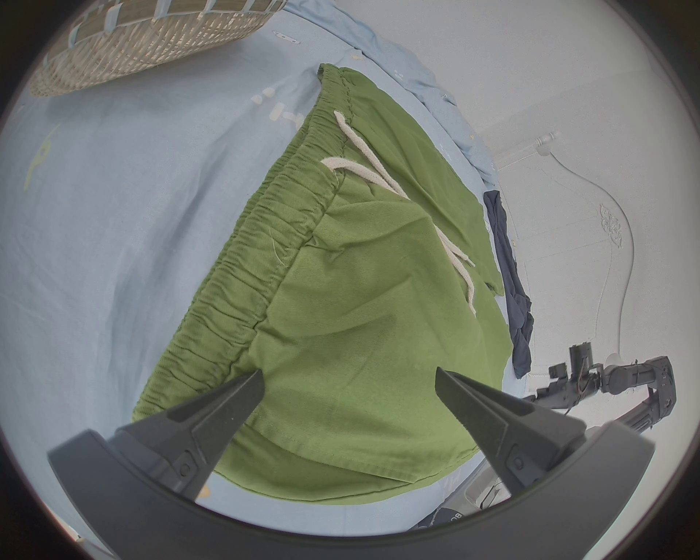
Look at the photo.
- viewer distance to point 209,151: 8.1 centimeters.
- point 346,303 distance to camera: 10.0 centimeters.
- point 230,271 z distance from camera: 7.5 centimeters.
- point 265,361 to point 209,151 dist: 12.2 centimeters.
